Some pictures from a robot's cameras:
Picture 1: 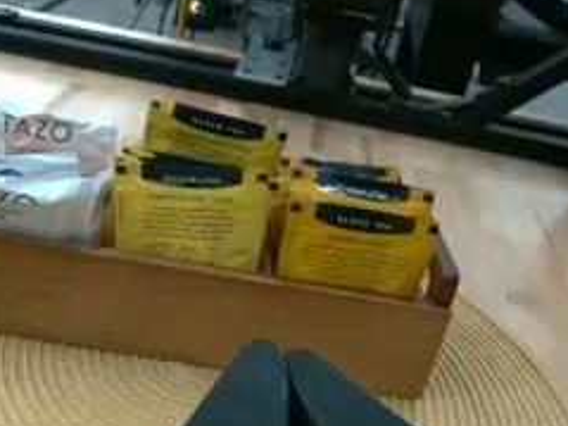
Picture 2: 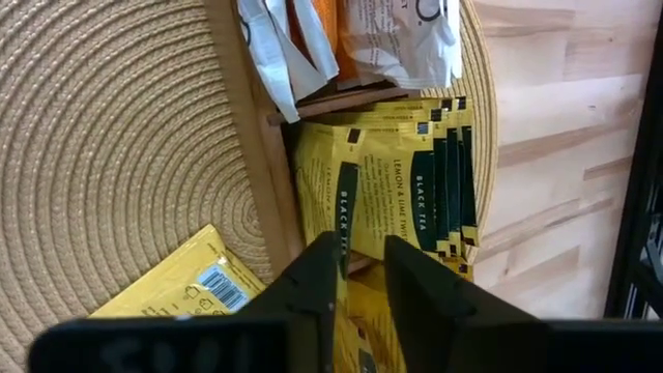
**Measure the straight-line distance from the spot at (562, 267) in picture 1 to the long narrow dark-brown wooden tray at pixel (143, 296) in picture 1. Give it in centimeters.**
around 34.0 cm

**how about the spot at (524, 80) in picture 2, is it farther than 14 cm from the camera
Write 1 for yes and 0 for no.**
1

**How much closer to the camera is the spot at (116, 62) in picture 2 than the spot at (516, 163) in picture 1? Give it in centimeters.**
60.3 cm

